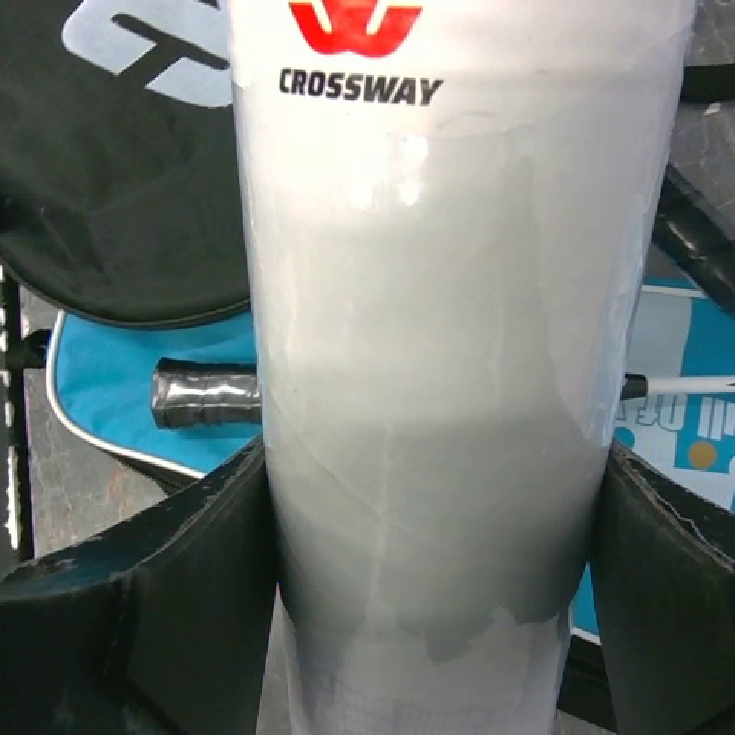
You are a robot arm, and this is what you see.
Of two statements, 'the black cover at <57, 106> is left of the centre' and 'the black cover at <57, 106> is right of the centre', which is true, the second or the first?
the first
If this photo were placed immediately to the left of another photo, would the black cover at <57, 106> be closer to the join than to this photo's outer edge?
no
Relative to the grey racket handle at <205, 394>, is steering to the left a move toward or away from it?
toward
